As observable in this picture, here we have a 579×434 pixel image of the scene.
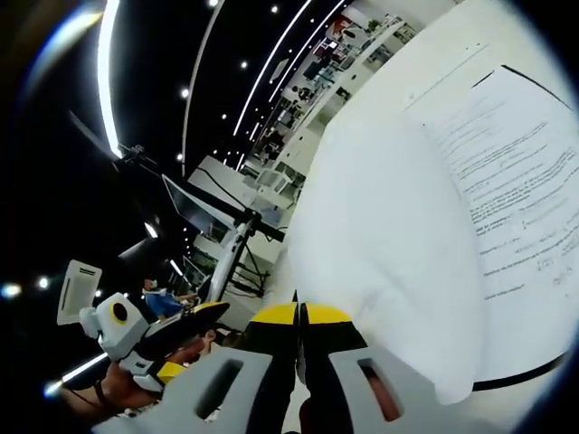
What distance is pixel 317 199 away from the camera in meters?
0.492

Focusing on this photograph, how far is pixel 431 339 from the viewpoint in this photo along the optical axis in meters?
0.091

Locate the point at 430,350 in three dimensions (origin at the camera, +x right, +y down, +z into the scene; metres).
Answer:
(0.093, 0.090, 0.085)

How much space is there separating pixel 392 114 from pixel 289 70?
608.7cm

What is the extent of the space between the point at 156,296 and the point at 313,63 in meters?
6.116

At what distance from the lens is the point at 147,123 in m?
2.057

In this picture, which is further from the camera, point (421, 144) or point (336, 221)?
point (336, 221)

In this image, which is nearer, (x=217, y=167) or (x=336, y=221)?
(x=336, y=221)

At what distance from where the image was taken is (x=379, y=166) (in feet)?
0.934

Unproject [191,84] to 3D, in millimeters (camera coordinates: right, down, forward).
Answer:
(-1590, -2065, 2012)

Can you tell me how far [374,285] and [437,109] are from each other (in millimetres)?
277

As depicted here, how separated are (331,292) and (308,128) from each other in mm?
2516

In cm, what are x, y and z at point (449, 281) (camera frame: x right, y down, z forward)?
(11.4, 4.5, 10.4)

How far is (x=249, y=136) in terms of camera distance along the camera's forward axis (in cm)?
528.1

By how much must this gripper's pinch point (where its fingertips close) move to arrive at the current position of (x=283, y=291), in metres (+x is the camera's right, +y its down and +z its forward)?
(-0.031, 0.086, 0.256)

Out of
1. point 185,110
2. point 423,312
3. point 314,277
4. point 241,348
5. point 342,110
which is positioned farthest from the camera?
point 185,110

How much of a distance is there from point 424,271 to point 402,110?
1.090ft

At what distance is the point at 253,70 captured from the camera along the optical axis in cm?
358.0

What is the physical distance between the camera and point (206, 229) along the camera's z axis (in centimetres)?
60.0

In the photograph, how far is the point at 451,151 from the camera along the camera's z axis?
0.482ft

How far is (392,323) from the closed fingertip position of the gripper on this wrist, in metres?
0.082

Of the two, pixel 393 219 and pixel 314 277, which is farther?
pixel 314 277

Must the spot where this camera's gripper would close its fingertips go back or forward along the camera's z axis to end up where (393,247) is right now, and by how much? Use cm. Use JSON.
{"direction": "forward", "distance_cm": 5.6}

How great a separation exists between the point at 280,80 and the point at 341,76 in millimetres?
3720

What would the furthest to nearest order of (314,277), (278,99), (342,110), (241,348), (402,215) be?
1. (278,99)
2. (342,110)
3. (314,277)
4. (402,215)
5. (241,348)

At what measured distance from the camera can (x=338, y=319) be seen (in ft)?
0.287

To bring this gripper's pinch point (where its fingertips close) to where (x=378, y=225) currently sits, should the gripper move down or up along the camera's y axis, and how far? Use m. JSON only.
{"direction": "up", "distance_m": 0.056}
